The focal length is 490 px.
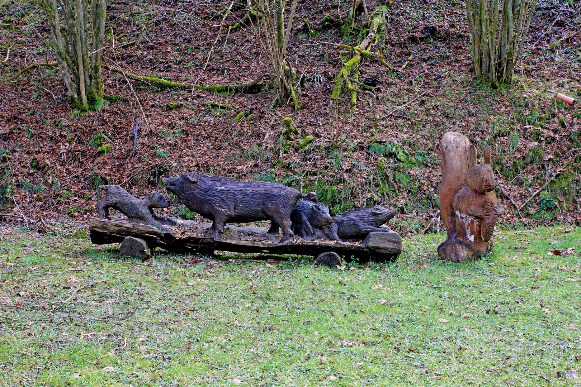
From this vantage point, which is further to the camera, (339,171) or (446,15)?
(446,15)

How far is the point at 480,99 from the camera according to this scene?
12.9 meters

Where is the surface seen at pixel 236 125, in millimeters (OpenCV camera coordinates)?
(-1444, -1840, 13094)

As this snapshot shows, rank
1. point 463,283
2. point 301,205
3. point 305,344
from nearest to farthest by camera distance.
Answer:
point 305,344
point 463,283
point 301,205

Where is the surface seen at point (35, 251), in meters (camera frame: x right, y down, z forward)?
(-4.32, 0.98, 8.24)

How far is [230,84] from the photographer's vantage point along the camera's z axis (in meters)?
14.6

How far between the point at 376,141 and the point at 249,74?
5240 mm

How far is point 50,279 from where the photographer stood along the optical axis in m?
6.48

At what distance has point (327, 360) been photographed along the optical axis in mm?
4410

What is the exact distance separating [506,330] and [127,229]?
17.7 ft

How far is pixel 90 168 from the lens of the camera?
12.2 metres

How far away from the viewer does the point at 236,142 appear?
1252 cm

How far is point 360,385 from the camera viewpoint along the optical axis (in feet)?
13.2

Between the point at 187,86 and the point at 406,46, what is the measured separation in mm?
6884

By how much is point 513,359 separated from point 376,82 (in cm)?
1054

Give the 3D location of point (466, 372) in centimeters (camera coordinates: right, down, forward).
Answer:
(151, 154, 418)

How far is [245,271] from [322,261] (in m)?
1.17

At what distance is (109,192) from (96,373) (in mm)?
4473

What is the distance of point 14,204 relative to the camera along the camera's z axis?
11.2 metres

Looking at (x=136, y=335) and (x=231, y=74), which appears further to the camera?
(x=231, y=74)

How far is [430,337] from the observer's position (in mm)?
4895

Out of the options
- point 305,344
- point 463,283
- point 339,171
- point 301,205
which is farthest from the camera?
point 339,171
